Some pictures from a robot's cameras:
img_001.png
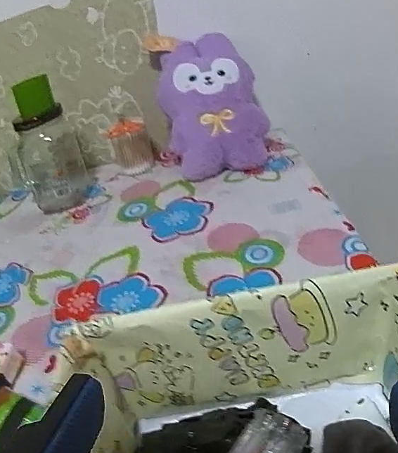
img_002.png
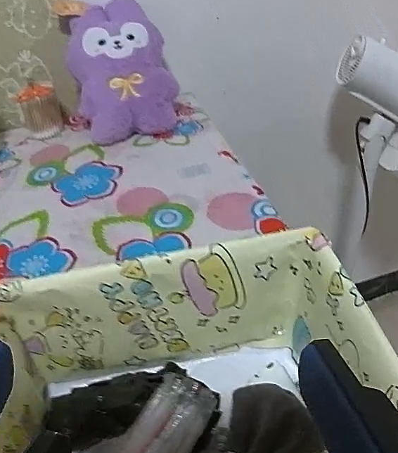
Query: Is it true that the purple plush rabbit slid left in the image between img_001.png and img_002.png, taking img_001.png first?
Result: yes
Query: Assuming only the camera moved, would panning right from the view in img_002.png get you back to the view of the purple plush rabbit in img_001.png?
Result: no
